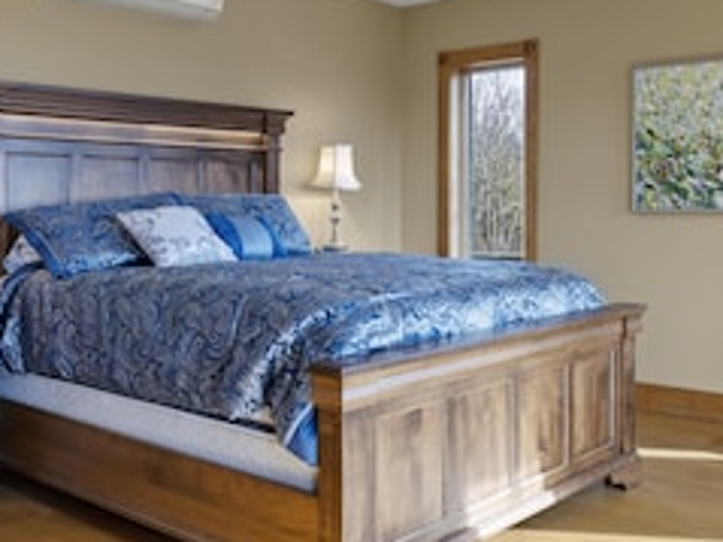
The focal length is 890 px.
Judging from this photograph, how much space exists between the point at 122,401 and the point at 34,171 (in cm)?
150

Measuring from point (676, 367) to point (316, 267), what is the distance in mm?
2324

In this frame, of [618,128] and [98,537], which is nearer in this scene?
[98,537]

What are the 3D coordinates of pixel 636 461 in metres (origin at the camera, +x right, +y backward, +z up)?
(1.14, -3.65, -0.77)

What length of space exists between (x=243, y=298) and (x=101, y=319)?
0.72 metres

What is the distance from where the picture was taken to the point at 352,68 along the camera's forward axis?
5.69m

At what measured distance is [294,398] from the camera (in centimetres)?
250

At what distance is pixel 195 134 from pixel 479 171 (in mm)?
1904

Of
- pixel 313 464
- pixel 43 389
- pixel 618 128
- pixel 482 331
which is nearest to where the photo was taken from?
pixel 313 464

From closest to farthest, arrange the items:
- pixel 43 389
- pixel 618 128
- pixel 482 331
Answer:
pixel 482 331 → pixel 43 389 → pixel 618 128

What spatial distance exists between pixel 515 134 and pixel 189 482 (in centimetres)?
340

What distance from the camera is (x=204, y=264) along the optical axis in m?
3.75

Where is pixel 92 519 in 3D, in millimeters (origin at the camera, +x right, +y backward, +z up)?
(-960, -3436, -887)

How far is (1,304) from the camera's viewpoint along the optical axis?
12.5ft

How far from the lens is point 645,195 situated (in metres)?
4.85

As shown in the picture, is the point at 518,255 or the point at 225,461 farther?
the point at 518,255

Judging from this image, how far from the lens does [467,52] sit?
564 centimetres

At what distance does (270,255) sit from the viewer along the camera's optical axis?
171 inches

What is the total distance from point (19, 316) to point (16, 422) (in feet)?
1.37

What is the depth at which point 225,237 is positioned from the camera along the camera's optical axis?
4205 mm

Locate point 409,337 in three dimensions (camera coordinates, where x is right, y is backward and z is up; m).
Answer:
(0.16, -2.72, -0.19)

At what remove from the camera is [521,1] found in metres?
5.33

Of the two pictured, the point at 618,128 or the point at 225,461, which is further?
the point at 618,128
